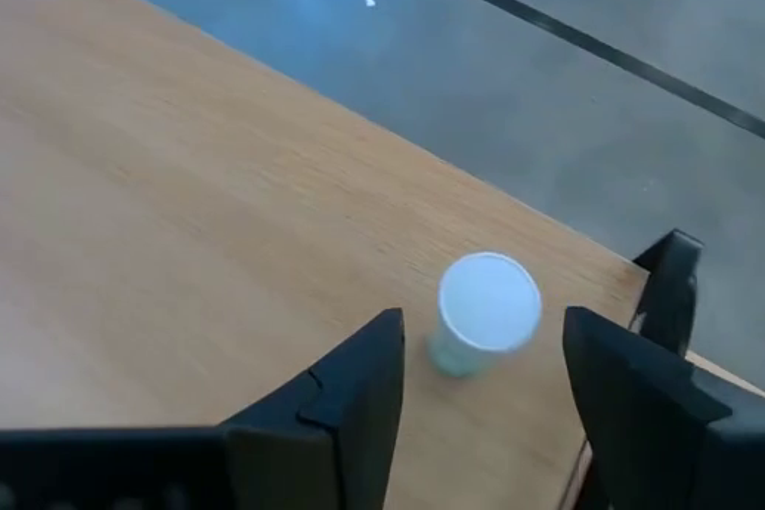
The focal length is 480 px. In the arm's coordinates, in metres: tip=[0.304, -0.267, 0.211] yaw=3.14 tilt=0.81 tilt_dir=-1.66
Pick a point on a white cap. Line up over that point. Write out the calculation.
White cap: pixel (491, 297)
Where the gripper would land: (486, 337)
Offset right in the picture ≈ 0.002 m
Offset up in the picture ≈ 0.011 m
Picture right, in the arm's axes = (cos(yaw), sin(yaw)) = (cos(3.14), sin(3.14)) = (-1.000, 0.002)
Picture up, in the arm's axes = (-sin(yaw), cos(yaw)) = (-0.002, -1.000)
Move = offset right * picture right + offset up * picture up = 0.002 * (-1.000, 0.002) + 0.011 * (-0.002, -1.000) = (-0.002, -0.011) m
New position = tip + move = (0.304, -0.267) + (-0.002, -0.011) = (0.302, -0.278) m
Length of the move = sqrt((-0.002)^2 + (-0.011)^2) = 0.011 m
Lined up to begin with (within 0.02 m)? 0.011 < 0.02, so yes
